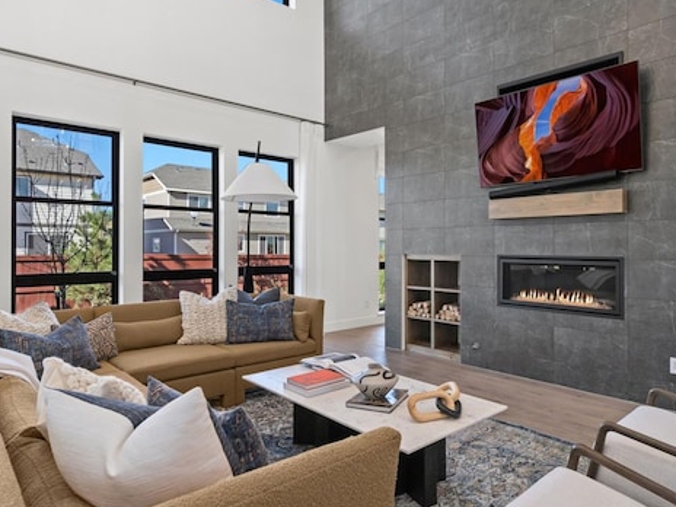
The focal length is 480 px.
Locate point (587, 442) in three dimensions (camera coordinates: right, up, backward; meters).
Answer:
(1.45, -1.09, -2.66)

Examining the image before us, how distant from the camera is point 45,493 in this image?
112 centimetres

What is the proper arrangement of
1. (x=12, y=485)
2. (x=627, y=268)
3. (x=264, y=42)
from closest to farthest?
1. (x=12, y=485)
2. (x=627, y=268)
3. (x=264, y=42)

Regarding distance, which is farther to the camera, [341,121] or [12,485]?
[341,121]

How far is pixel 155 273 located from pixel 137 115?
1597mm

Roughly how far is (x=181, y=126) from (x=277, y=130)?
1.15 m

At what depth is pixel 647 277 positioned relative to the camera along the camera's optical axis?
3225 millimetres

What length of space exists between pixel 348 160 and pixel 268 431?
14.0 ft

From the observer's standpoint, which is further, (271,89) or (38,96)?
(271,89)

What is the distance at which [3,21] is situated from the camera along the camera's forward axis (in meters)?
4.26

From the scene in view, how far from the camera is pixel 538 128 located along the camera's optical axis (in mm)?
3756

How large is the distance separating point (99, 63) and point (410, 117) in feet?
9.94

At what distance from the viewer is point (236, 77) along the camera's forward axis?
551cm

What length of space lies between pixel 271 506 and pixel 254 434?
335mm

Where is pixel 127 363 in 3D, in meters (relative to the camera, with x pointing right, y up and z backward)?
(-1.35, -0.71, -3.23)

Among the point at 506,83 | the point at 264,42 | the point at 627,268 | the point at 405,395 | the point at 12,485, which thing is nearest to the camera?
the point at 12,485

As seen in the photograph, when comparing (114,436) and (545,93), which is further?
(545,93)

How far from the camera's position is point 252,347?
3.64m

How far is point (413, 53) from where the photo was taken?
16.2ft

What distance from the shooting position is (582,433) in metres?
2.79

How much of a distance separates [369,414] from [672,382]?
7.75 ft

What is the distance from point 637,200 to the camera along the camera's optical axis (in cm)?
327

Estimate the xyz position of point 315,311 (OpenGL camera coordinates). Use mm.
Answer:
(-175, -473, -3978)
